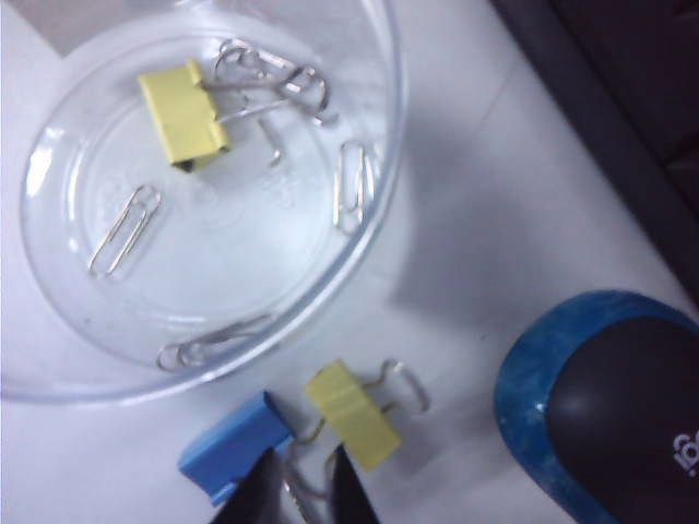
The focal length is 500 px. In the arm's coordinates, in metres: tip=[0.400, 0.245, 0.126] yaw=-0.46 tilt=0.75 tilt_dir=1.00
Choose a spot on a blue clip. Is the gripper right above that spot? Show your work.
Blue clip: at (235, 448)
Spot straight below the gripper: (309, 427)
Gap right in the image ≈ -0.018 m
Gap up in the image ≈ -0.004 m
Image right, in the arm's axes = (cos(yaw), sin(yaw)) = (cos(-0.46), sin(-0.46)) = (0.896, -0.444)
Image up, in the arm's axes = (-sin(yaw), cos(yaw)) = (0.444, 0.896)
Move = gap right * image right + gap up * image up = -0.018 * (0.896, -0.444) + (-0.004) * (0.444, 0.896) = (-0.018, 0.004) m
Goal = tip + move = (0.400, 0.245) + (-0.018, 0.004) = (0.382, 0.249) m
Length of the move = sqrt((-0.018)^2 + 0.004^2) = 0.018 m
Lined up (within 0.02 m)? 0.018 < 0.02, so yes
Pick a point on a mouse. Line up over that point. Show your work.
Mouse: at (606, 405)
Spot straight below the gripper: (309, 427)
Gap right in the image ≈ 0.062 m
Gap up in the image ≈ 0.010 m
Image right, in the arm's axes = (cos(yaw), sin(yaw)) = (cos(-0.46), sin(-0.46)) = (0.896, -0.444)
Image up, in the arm's axes = (-sin(yaw), cos(yaw)) = (0.444, 0.896)
Move = gap right * image right + gap up * image up = 0.062 * (0.896, -0.444) + 0.010 * (0.444, 0.896) = (0.060, -0.019) m
Goal = tip + move = (0.400, 0.245) + (0.060, -0.019) = (0.460, 0.226) m
Length of the move = sqrt(0.060^2 + (-0.019)^2) = 0.063 m
Lined up to begin with (within 0.02 m)? 0.063 >= 0.02, so no
